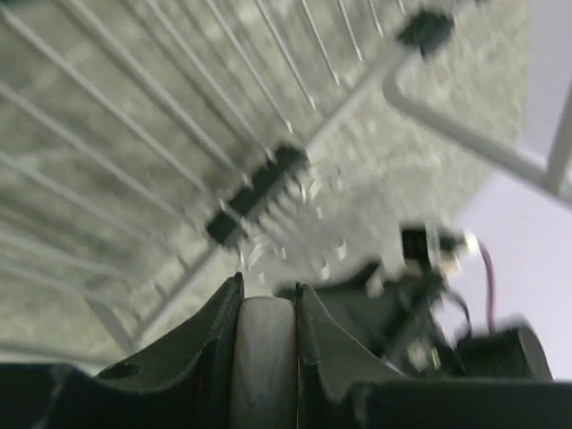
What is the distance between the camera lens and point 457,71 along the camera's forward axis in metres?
0.52

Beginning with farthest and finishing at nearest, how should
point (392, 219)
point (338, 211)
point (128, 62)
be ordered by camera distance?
point (392, 219)
point (338, 211)
point (128, 62)

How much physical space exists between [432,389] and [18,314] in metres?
0.33

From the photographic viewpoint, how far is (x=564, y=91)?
648 mm

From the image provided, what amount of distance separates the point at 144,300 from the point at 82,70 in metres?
0.20

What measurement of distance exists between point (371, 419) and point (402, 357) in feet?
1.20

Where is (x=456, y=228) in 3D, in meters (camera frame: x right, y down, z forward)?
(0.338, 0.029, 0.883)

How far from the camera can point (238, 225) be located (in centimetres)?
29.4

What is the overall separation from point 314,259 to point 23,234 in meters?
0.33

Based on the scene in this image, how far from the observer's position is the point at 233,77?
31.0 centimetres

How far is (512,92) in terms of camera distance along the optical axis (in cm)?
67.3

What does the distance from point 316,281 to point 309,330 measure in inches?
18.97

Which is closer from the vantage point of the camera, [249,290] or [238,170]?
[238,170]

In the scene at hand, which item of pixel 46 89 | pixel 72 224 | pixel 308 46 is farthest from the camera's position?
pixel 308 46

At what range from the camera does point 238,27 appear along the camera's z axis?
0.29 m

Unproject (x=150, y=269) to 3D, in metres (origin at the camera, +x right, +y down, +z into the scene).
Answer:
(-0.109, 0.045, 0.358)

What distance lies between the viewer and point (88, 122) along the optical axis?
0.26m

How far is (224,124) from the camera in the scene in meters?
0.33

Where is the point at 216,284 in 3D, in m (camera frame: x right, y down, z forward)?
(-0.067, 0.068, 0.432)

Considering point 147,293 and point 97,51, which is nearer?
point 97,51

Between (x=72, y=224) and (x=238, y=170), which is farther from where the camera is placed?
(x=238, y=170)

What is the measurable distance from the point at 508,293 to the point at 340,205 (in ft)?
1.60

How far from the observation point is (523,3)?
539mm
